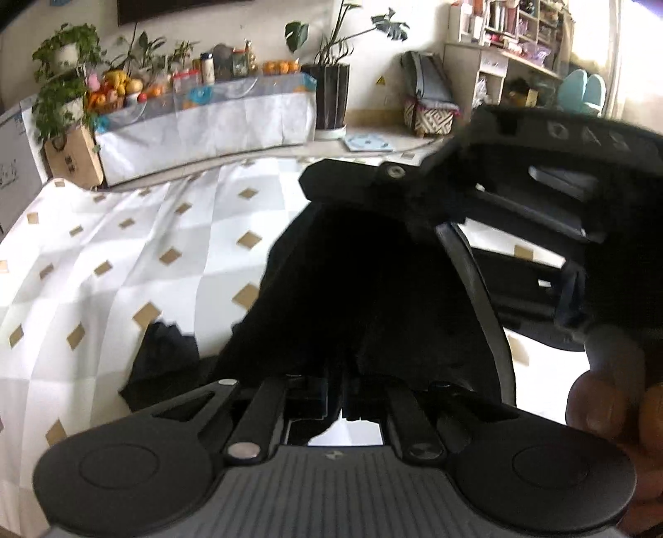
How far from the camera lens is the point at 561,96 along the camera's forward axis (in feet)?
4.70

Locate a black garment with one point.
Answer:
(365, 290)

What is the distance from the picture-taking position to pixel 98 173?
1202mm

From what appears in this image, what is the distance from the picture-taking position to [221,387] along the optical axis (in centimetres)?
9.0

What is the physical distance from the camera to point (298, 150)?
1.55m

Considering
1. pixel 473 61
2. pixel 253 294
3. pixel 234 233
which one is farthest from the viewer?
pixel 473 61

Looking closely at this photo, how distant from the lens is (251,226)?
61.9cm

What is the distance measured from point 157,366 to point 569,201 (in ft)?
1.32

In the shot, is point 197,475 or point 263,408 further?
point 263,408

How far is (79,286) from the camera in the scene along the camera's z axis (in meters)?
0.48

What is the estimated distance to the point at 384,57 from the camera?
63.13 inches

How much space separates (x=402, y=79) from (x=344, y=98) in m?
0.57

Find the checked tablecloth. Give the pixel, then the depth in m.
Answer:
(124, 257), 0.558 m

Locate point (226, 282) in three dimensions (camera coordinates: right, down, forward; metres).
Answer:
(-0.168, -0.009, 0.467)

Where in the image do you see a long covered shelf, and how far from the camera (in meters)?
(207,116), 1.325 meters

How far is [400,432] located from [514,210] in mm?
72

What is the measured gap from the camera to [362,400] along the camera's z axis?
3.74 inches

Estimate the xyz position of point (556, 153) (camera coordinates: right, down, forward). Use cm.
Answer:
(5.6, -3.4, 5.8)

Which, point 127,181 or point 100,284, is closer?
point 100,284

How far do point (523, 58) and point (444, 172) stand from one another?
2215mm

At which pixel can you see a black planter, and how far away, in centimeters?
(332, 99), 149.7 centimeters
